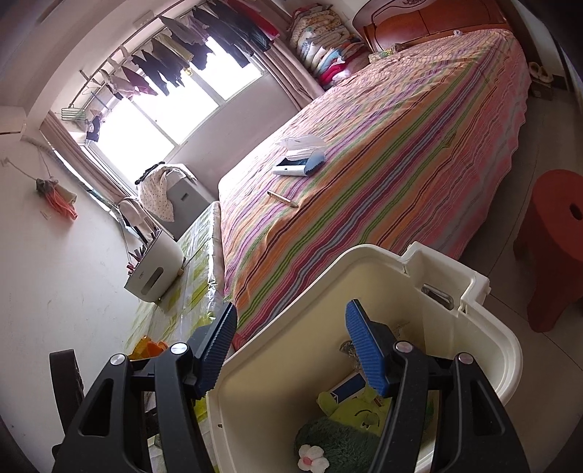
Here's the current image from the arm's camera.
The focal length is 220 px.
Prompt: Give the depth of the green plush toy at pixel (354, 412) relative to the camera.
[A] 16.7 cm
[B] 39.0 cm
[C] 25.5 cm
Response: A

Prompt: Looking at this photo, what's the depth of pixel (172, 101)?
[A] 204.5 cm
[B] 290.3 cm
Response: A

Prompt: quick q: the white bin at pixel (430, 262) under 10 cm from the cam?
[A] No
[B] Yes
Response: A

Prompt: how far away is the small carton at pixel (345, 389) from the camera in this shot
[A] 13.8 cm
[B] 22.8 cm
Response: B

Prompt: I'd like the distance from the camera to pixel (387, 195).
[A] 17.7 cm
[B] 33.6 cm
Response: B

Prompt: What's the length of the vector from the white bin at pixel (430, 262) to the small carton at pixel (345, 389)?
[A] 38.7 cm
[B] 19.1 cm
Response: B

